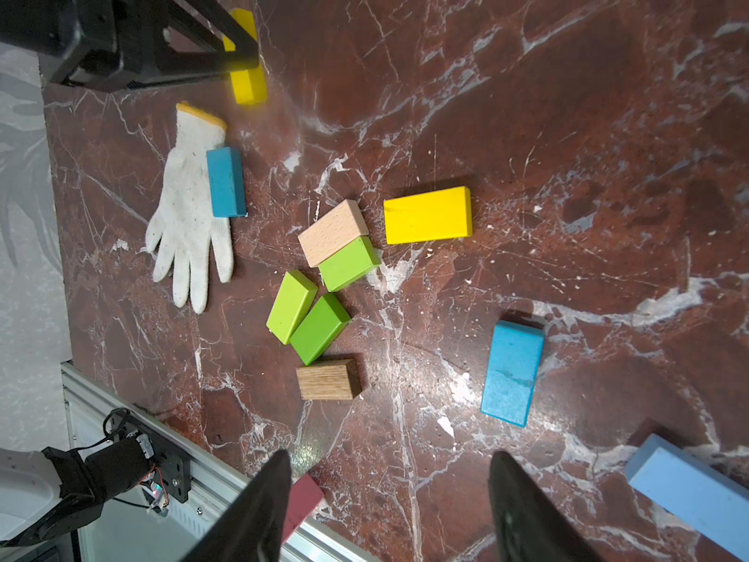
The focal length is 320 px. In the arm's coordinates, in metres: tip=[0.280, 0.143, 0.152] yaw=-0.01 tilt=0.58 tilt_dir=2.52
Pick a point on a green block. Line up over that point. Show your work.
Green block: pixel (328, 319)
Where the gripper would land: (489, 332)
Error right in the image ≈ -0.130 m
Error up in the image ≈ -0.003 m
Image right, in the arm's axes = (cos(yaw), sin(yaw)) = (cos(-0.01), sin(-0.01)) = (1.000, -0.010)
Image up, in the arm's axes = (-sin(yaw), cos(yaw)) = (0.010, 1.000)
Move = error right · image right + error up · image up = -0.130 · (1.000, -0.010) + (-0.003) · (0.010, 1.000) = (-0.130, -0.002) m
Goal = tip + move = (0.280, 0.143) + (-0.130, -0.002) = (0.150, 0.141) m
Distance to move = √((-0.130)² + (-0.002)²) = 0.130 m
Lined up to begin with (within 0.02 m)? 0.130 ≥ 0.02, so no
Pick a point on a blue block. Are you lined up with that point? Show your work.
Blue block: pixel (728, 512)
Where the gripper would land: (489, 332)
Error right in the image ≈ 0.125 m
Error up in the image ≈ -0.067 m
Image right, in the arm's axes = (cos(yaw), sin(yaw)) = (cos(-0.01), sin(-0.01)) = (1.000, -0.010)
Image up, in the arm's axes = (-sin(yaw), cos(yaw)) = (0.010, 1.000)
Move = error right · image right + error up · image up = 0.125 · (1.000, -0.010) + (-0.067) · (0.010, 1.000) = (0.124, -0.068) m
Goal = tip + move = (0.280, 0.143) + (0.124, -0.068) = (0.404, 0.075) m
Distance to move = √(0.124² + (-0.068)²) = 0.141 m
Lined up (within 0.02 m)? 0.141 ≥ 0.02, so no
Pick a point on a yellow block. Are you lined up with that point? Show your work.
Yellow block: pixel (431, 215)
Where the gripper would land: (489, 332)
Error right in the image ≈ -0.040 m
Error up in the image ≈ 0.076 m
Image right, in the arm's axes = (cos(yaw), sin(yaw)) = (cos(-0.01), sin(-0.01)) = (1.000, -0.010)
Image up, in the arm's axes = (-sin(yaw), cos(yaw)) = (0.010, 1.000)
Move = error right · image right + error up · image up = -0.040 · (1.000, -0.010) + 0.076 · (0.010, 1.000) = (-0.039, 0.076) m
Goal = tip + move = (0.280, 0.143) + (-0.039, 0.076) = (0.241, 0.219) m
Distance to move = √((-0.039)² + 0.076²) = 0.085 m
Lined up (within 0.02 m)? 0.085 ≥ 0.02, so no
